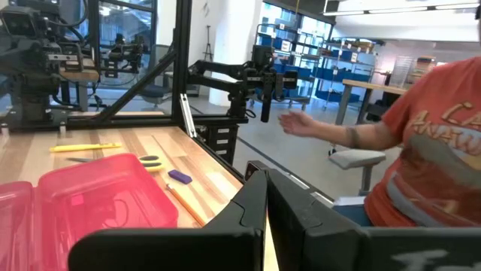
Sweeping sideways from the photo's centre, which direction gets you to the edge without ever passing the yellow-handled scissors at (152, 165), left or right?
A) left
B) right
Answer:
B
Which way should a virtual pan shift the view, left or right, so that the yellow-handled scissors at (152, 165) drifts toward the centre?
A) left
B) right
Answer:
A
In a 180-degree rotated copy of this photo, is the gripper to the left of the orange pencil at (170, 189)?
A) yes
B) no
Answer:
A
